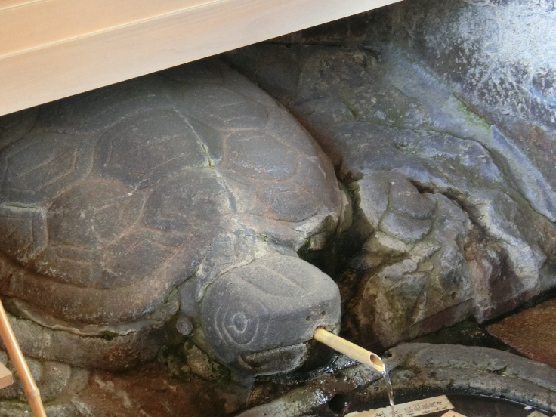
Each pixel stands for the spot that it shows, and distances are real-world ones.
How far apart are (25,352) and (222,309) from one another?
75 centimetres

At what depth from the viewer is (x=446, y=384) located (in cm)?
296

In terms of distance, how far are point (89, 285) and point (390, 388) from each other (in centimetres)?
110

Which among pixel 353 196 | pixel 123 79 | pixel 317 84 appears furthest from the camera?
pixel 317 84

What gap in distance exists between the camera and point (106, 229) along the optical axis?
321cm

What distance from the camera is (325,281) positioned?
290 cm

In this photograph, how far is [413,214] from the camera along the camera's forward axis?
3715 millimetres

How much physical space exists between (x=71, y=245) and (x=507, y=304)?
1.87 m

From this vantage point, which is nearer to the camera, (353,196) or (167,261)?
(167,261)

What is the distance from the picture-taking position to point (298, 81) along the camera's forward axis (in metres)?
4.43

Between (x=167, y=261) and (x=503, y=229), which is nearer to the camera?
(x=167, y=261)

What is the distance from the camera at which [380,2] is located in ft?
11.5

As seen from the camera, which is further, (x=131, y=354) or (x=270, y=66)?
(x=270, y=66)

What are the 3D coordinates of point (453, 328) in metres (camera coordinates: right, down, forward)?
(0.73, 0.50, 3.73)

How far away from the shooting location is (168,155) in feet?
10.9

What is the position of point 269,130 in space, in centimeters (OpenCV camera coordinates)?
(-4, -32, 362)

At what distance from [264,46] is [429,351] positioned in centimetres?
195

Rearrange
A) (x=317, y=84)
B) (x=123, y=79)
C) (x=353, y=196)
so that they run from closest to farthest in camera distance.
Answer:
(x=123, y=79)
(x=353, y=196)
(x=317, y=84)

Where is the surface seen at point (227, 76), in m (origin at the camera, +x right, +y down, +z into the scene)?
(-0.22, -0.58, 3.89)

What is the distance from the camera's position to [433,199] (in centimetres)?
383

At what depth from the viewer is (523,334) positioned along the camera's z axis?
12.2ft

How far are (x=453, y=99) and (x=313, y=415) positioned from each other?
6.85 ft

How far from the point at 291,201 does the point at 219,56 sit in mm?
1130
